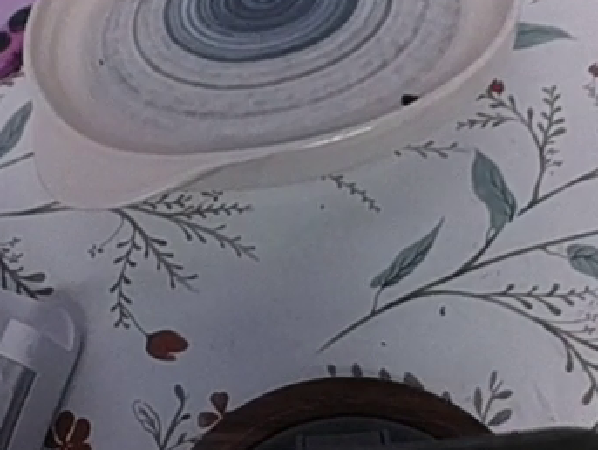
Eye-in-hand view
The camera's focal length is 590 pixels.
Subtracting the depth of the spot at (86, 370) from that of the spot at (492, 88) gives 34 mm.
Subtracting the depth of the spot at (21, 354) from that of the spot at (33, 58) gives 59 mm.
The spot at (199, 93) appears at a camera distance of 194 mm.
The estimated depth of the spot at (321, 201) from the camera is 178 mm.
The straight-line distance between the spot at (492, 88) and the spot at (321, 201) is 73 mm.
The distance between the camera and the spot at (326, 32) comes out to 202 mm.
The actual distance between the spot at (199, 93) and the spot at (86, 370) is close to 95 mm.
